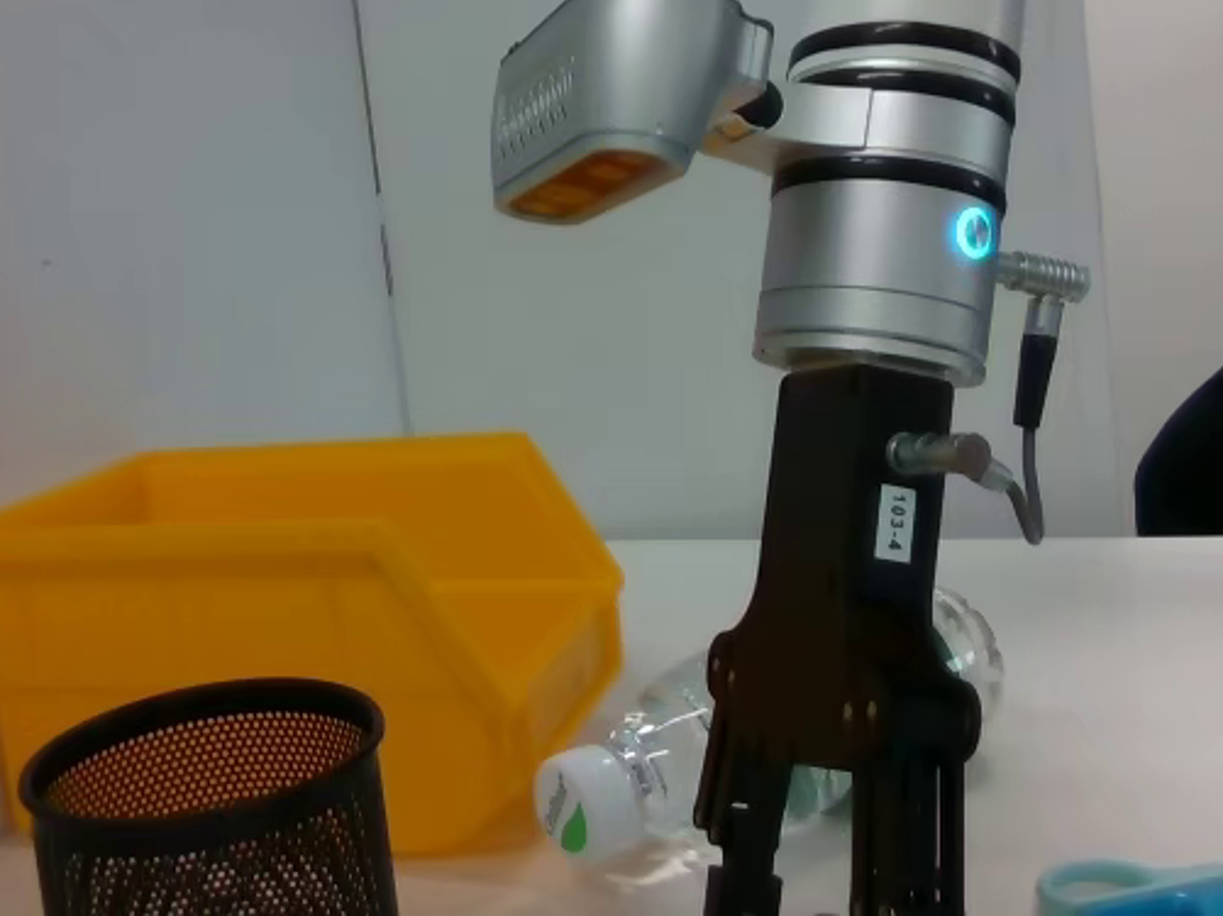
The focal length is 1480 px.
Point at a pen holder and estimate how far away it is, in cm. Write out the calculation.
Pixel: (211, 819)
Edges: (23, 797), (384, 797)
Apparent size = 384 - 23 = 361 px
Actual size ~ 7.9 cm
Depth = focal length * actual size / apparent size = 1480 * 7.9 / 361 = 32.4 cm
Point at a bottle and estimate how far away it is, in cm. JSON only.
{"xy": [645, 807], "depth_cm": 45.1}
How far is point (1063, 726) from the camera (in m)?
0.549
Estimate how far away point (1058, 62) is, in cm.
78.3
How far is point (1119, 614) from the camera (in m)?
0.661
